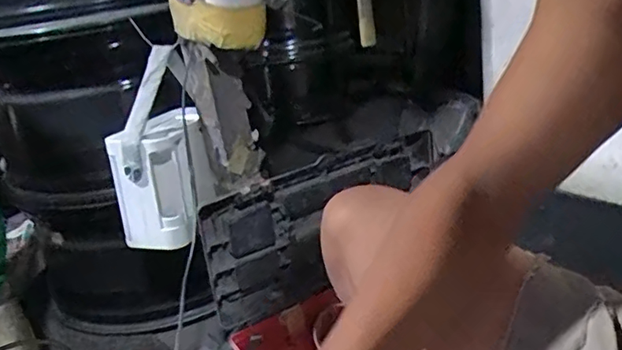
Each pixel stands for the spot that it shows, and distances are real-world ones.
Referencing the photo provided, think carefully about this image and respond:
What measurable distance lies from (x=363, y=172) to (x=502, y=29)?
0.961ft

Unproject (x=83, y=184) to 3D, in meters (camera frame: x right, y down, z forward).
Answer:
(-0.403, 0.017, 0.955)

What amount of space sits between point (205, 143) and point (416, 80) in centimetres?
133.3

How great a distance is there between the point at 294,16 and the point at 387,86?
0.46m

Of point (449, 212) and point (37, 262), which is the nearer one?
point (449, 212)

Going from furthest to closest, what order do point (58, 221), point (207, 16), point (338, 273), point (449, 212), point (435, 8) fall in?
point (435, 8)
point (58, 221)
point (207, 16)
point (338, 273)
point (449, 212)

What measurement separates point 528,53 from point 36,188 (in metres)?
0.89

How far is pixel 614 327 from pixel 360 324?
0.19m

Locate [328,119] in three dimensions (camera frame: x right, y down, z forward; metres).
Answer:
(0.061, -0.191, 1.857)

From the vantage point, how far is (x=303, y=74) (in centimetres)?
176.7

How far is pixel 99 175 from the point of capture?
0.95m

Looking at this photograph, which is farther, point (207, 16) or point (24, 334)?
point (24, 334)

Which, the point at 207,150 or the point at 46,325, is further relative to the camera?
the point at 46,325

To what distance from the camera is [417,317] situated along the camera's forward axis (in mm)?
392

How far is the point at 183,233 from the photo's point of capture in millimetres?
739

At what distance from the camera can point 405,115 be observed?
4.782ft

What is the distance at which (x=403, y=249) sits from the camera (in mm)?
403

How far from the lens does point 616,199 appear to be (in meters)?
0.66

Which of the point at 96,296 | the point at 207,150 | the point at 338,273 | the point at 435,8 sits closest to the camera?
the point at 338,273

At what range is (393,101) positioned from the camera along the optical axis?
1.93 metres

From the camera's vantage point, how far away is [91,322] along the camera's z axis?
108.2cm

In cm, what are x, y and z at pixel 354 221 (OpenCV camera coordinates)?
(4.1, 4.3, 50.6)

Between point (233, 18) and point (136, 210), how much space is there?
0.927 feet
